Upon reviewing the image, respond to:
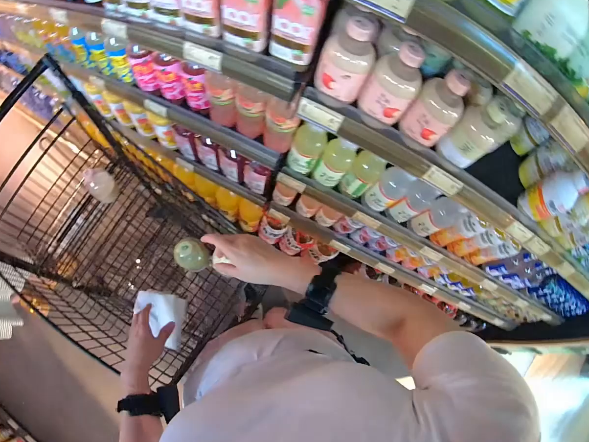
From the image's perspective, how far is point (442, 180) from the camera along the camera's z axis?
0.427 metres

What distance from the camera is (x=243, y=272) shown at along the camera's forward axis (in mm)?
433

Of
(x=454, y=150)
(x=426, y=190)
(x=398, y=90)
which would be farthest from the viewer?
(x=426, y=190)

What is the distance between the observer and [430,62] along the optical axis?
41.6cm

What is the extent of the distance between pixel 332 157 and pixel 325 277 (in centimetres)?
26.5

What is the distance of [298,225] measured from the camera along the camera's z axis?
0.973 m

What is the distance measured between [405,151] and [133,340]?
0.524 m

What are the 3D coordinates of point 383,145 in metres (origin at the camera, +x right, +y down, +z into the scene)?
(0.134, -0.106, 0.423)

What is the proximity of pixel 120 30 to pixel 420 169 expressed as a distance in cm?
54.3

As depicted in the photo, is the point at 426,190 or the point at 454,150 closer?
the point at 454,150

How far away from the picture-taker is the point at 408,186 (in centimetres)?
56.9

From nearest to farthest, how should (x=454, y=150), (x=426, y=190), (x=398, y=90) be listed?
(x=398, y=90) < (x=454, y=150) < (x=426, y=190)

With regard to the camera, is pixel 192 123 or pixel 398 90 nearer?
pixel 398 90

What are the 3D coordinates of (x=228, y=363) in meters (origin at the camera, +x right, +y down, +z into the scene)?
(-0.090, 0.223, 0.420)

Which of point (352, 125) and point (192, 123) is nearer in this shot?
point (352, 125)

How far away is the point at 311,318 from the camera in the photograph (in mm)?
432

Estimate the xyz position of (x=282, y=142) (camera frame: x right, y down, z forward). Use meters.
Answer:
(-0.023, -0.156, 0.586)

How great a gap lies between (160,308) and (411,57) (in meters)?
0.670

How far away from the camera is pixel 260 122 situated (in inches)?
22.11

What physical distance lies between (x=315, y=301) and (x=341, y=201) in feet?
0.958

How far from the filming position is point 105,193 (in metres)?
0.622

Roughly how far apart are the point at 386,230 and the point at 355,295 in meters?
0.332

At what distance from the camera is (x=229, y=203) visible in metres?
1.039
